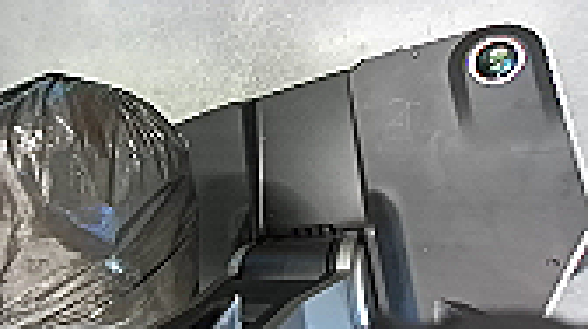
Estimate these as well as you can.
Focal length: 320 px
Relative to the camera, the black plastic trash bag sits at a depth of 26.3 centimeters.
